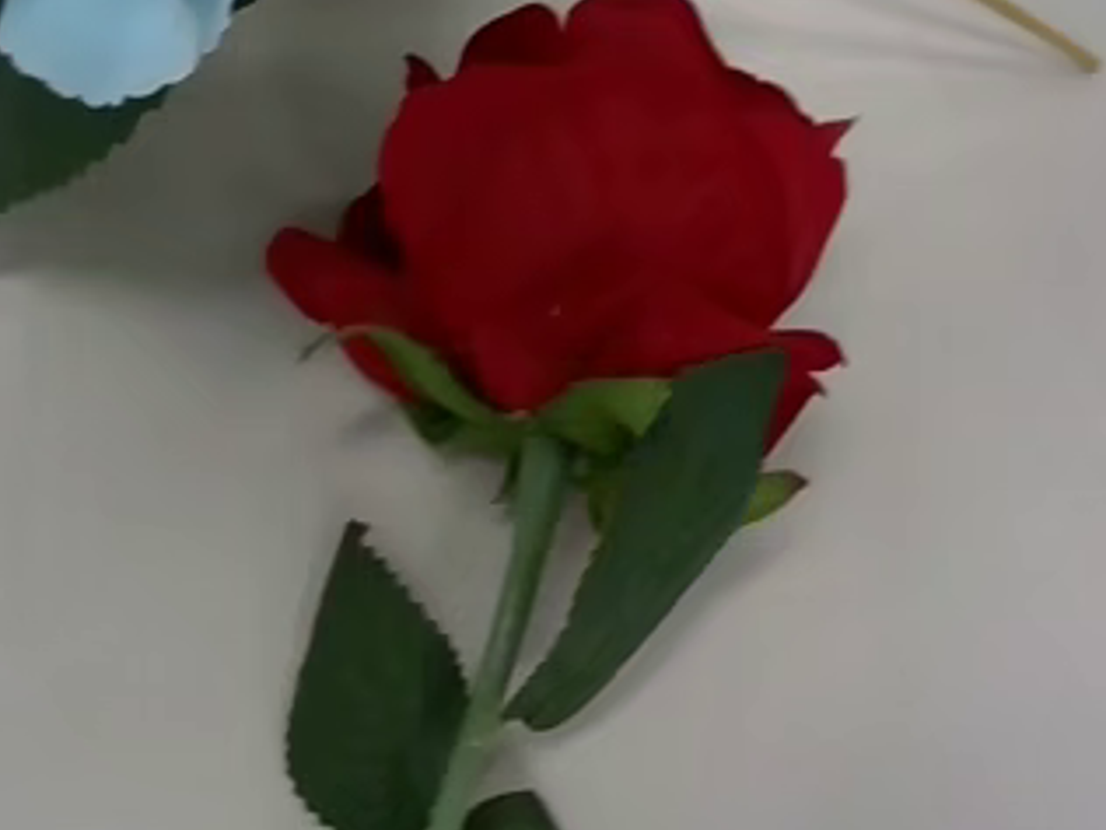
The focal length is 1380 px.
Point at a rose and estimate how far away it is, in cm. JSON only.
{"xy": [596, 204], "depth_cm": 19.4}
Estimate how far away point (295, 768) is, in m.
0.221
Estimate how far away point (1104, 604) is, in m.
0.284
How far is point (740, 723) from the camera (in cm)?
25.1
